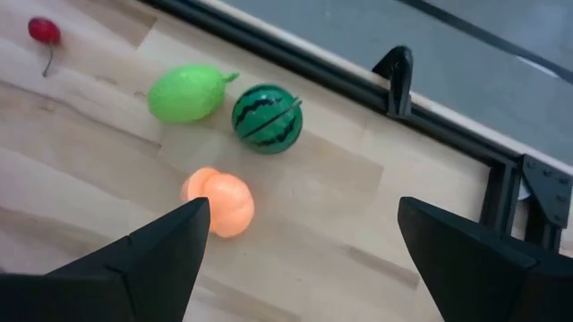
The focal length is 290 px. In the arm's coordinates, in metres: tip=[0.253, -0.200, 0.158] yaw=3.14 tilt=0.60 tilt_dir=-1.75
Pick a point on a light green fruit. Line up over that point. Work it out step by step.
Light green fruit: at (185, 95)
Where the gripper would land: (275, 222)
Gap right in the image: about -0.080 m
Gap up in the image: about 0.103 m
Image right, in the arm's axes = (cos(yaw), sin(yaw)) = (cos(3.14), sin(3.14)) = (-1.000, 0.002)
Image up, in the arm's axes = (-sin(yaw), cos(yaw)) = (-0.002, -1.000)
Move = gap right * image right + gap up * image up = -0.080 * (-1.000, 0.002) + 0.103 * (-0.002, -1.000) = (0.080, -0.103) m
New position = tip + move = (0.253, -0.200) + (0.080, -0.103) = (0.333, -0.303) m
Length of the move = sqrt(0.080^2 + (-0.103)^2) = 0.130 m
Already lined up (within 0.02 m)? 0.130 >= 0.02, so no
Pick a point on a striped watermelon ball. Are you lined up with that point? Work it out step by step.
Striped watermelon ball: at (267, 113)
Where the gripper would land: (275, 222)
Gap right in the image: about -0.012 m
Gap up in the image: about 0.083 m
Image right, in the arm's axes = (cos(yaw), sin(yaw)) = (cos(3.14), sin(3.14)) = (-1.000, 0.002)
Image up, in the arm's axes = (-sin(yaw), cos(yaw)) = (-0.002, -1.000)
Move = gap right * image right + gap up * image up = -0.012 * (-1.000, 0.002) + 0.083 * (-0.002, -1.000) = (0.012, -0.083) m
New position = tip + move = (0.253, -0.200) + (0.012, -0.083) = (0.265, -0.283) m
Length of the move = sqrt(0.012^2 + (-0.083)^2) = 0.084 m
Lined up (within 0.02 m)? 0.084 >= 0.02, so no
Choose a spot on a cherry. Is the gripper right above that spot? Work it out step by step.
Cherry: at (42, 28)
Where the gripper would land: (275, 222)
Gap right in the image: about -0.215 m
Gap up in the image: about 0.171 m
Image right, in the arm's axes = (cos(yaw), sin(yaw)) = (cos(3.14), sin(3.14)) = (-1.000, 0.002)
Image up, in the arm's axes = (-sin(yaw), cos(yaw)) = (-0.002, -1.000)
Move = gap right * image right + gap up * image up = -0.215 * (-1.000, 0.002) + 0.171 * (-0.002, -1.000) = (0.215, -0.171) m
New position = tip + move = (0.253, -0.200) + (0.215, -0.171) = (0.468, -0.371) m
Length of the move = sqrt(0.215^2 + (-0.171)^2) = 0.275 m
Lined up (within 0.02 m)? 0.275 >= 0.02, so no
